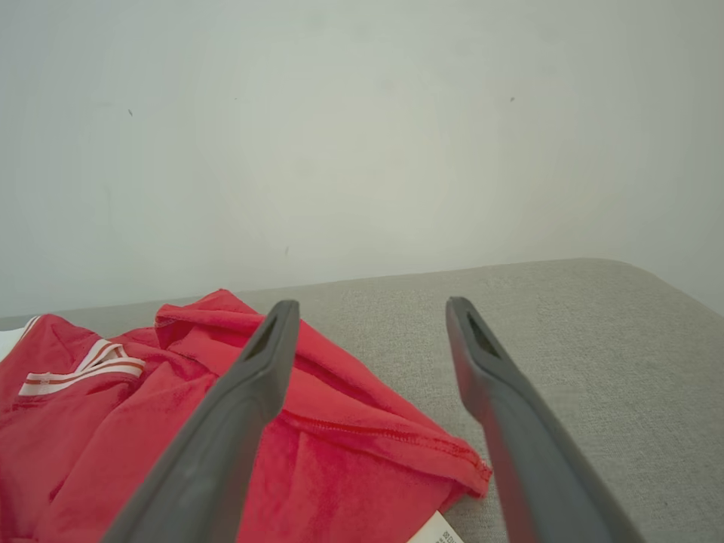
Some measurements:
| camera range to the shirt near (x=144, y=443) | 24.1 centimetres. |
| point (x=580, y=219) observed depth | 59.1 centimetres. |
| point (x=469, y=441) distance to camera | 22.6 centimetres. |
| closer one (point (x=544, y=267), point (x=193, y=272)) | Point (x=544, y=267). |
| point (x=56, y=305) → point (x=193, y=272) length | 27.4 centimetres. |
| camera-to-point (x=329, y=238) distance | 63.2 centimetres. |
